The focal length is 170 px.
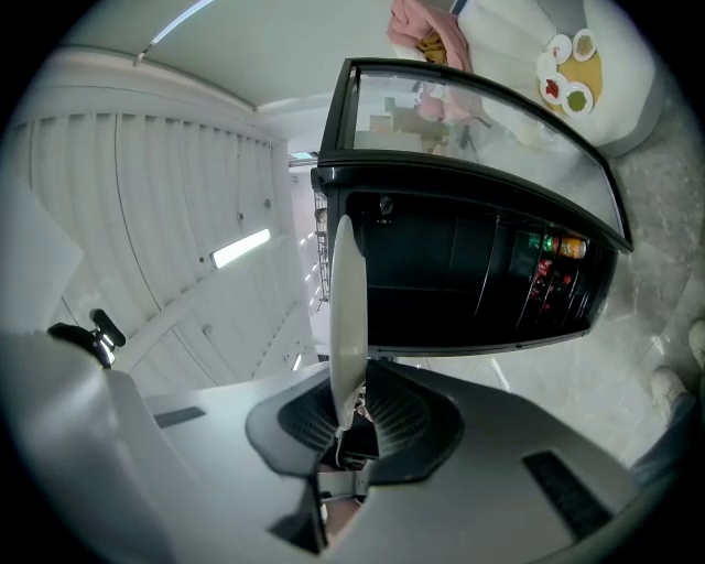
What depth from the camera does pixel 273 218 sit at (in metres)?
2.966

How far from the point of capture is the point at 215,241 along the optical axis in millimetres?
1708

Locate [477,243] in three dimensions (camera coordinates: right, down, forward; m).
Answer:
(0.451, -0.133, 0.530)

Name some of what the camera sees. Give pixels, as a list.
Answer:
- plate (344, 321)

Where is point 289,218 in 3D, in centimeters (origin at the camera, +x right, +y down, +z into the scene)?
(-143.2, -133.0, 336.7)

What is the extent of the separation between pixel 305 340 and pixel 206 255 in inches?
137.22

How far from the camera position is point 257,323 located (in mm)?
2569

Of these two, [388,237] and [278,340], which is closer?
[388,237]

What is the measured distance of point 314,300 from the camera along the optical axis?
4.721 m

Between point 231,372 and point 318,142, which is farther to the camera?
point 318,142

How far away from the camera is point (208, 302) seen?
162.6 centimetres

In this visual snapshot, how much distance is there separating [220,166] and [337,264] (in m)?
2.734

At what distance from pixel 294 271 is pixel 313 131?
2.951m

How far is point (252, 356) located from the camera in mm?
2376

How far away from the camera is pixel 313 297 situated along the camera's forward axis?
4713 millimetres

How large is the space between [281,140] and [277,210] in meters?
1.421

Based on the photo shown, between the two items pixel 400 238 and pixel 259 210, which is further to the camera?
pixel 259 210

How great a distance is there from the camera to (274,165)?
2.718m
